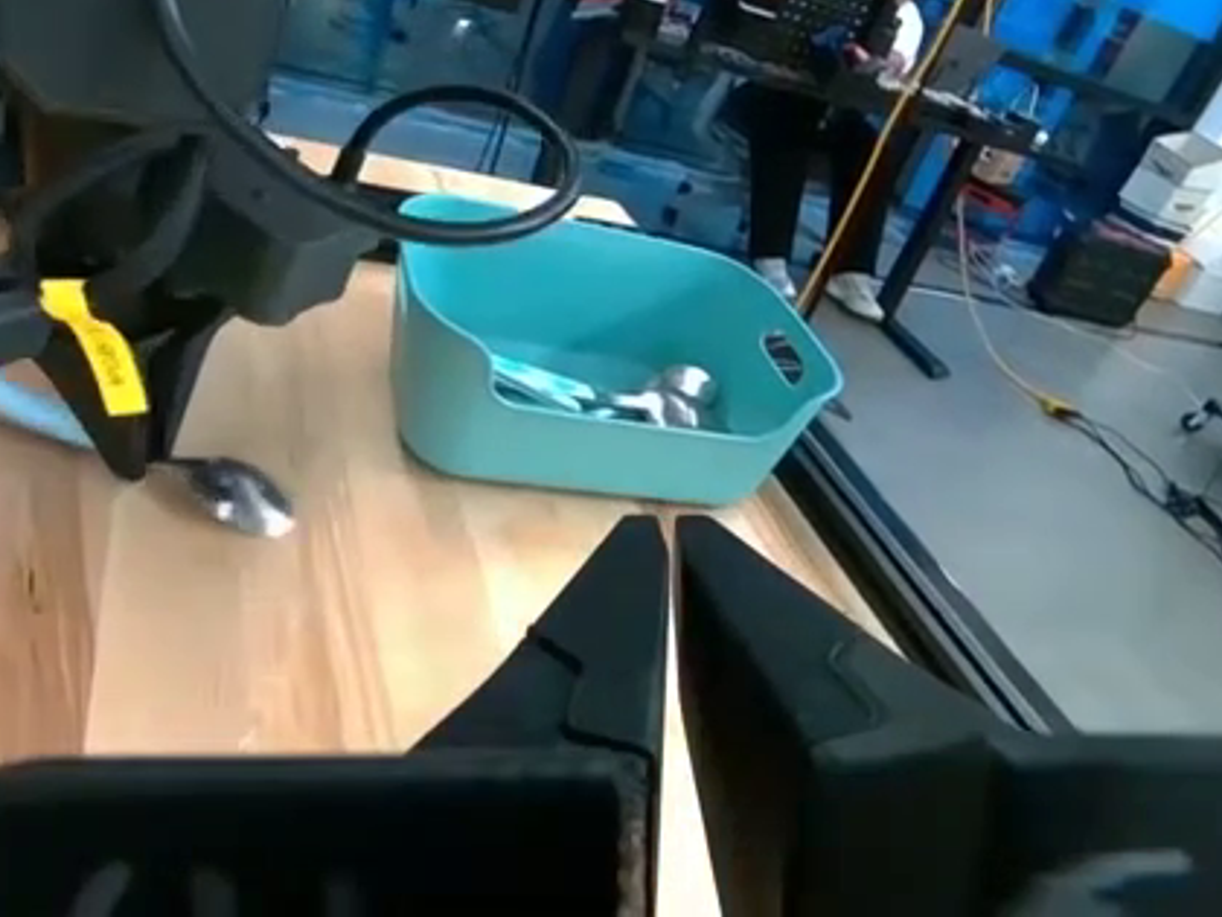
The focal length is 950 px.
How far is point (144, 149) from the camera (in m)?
0.276
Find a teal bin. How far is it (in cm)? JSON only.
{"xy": [600, 304], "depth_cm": 53.0}
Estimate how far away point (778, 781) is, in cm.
6.7
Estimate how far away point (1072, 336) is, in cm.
398.1
